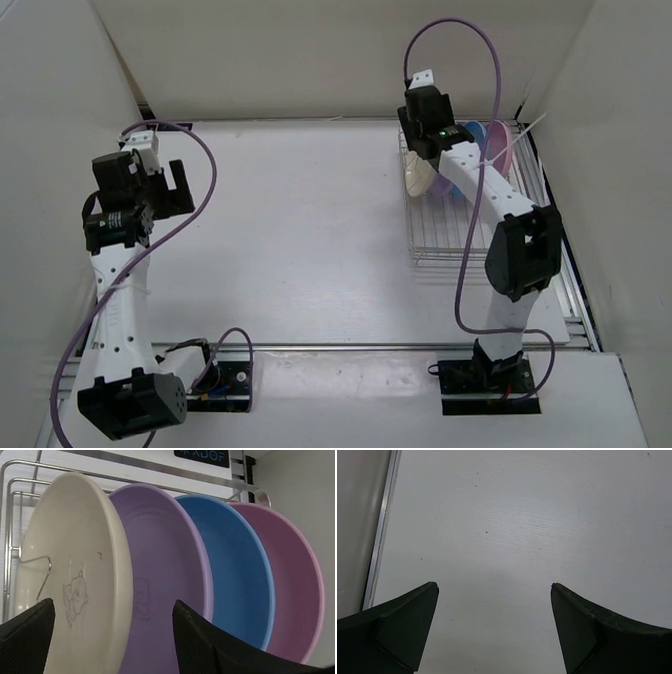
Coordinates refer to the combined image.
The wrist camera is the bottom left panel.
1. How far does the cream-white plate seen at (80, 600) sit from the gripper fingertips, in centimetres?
6.7 cm.
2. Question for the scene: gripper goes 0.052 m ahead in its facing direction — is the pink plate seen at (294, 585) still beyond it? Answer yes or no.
Yes.
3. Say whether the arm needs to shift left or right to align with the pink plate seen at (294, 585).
Right.
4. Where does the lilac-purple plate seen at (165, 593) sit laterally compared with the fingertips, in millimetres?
Right by 39 mm.
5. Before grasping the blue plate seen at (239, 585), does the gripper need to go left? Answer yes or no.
No.
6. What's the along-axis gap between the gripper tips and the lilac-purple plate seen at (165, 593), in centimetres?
5.6 cm.
